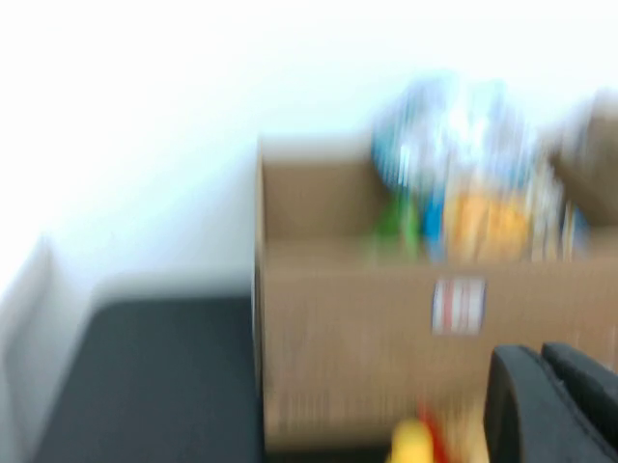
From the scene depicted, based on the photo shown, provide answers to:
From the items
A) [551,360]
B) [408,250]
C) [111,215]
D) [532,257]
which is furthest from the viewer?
[111,215]

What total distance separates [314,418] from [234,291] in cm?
22.8

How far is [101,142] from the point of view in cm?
57.9

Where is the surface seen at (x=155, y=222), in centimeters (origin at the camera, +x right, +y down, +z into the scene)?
(-16.0, -1.9, 62.4)

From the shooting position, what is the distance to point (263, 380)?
1.519ft

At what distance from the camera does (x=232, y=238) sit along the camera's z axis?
64.0 cm

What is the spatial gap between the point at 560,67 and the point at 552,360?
55.1 centimetres

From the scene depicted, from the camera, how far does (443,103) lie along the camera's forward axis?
538mm

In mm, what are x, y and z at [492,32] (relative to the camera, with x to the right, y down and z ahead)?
(177, -197, 556)

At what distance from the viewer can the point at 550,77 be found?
0.581 meters

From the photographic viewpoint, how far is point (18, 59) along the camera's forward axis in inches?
21.15

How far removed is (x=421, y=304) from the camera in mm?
427

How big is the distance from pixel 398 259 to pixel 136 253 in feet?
1.102

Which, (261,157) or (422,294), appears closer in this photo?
(422,294)

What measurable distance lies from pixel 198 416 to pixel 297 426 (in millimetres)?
88

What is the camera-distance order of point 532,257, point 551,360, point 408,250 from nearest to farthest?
point 551,360, point 532,257, point 408,250

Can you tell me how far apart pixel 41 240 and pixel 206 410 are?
0.868 feet

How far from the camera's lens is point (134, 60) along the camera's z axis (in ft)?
1.787

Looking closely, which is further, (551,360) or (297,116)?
(297,116)

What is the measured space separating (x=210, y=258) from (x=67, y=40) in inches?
10.19

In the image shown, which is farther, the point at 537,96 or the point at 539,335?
the point at 537,96

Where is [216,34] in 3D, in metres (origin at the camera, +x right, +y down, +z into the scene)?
(-0.082, -0.189, 0.539)

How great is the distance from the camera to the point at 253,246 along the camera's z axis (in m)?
0.648
